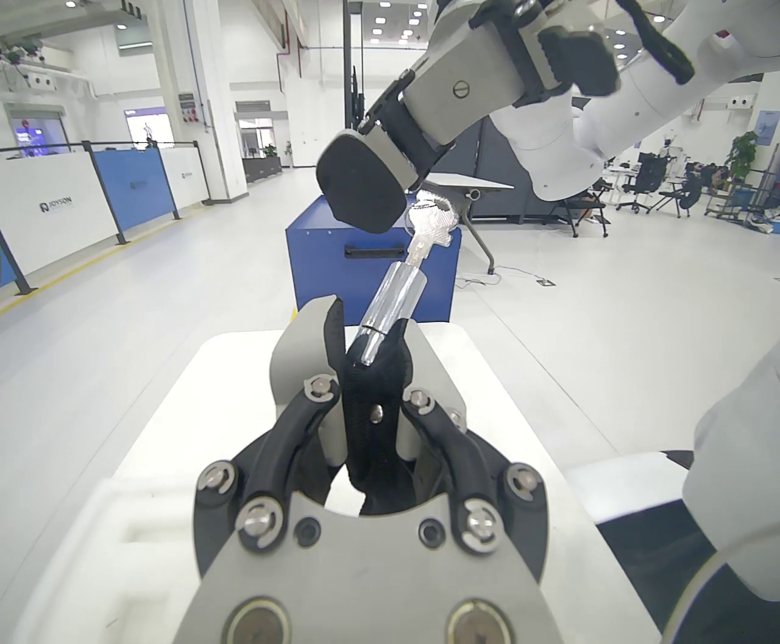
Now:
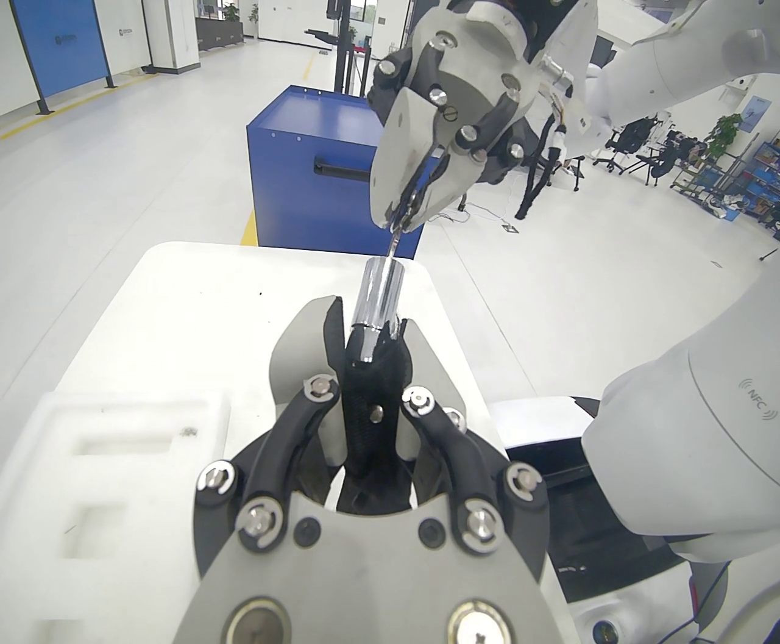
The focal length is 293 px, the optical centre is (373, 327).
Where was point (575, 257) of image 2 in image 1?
[624, 299]
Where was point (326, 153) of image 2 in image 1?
[355, 241]
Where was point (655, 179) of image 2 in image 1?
[687, 210]
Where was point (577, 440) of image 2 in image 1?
[679, 502]
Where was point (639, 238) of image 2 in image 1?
[688, 269]
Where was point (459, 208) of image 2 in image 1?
[489, 272]
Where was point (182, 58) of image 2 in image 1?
[234, 190]
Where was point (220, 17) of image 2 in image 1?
[262, 155]
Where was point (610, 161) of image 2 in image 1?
[634, 203]
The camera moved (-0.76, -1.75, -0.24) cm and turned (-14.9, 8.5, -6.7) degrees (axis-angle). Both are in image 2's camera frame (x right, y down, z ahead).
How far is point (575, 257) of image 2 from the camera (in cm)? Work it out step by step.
Same point in image 1: (624, 299)
Lens distortion: too large to triangulate
Estimated depth ≈ 237.8 cm
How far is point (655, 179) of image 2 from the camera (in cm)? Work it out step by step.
Same point in image 1: (687, 210)
Lens distortion: too large to triangulate
Estimated depth ≈ 498.2 cm
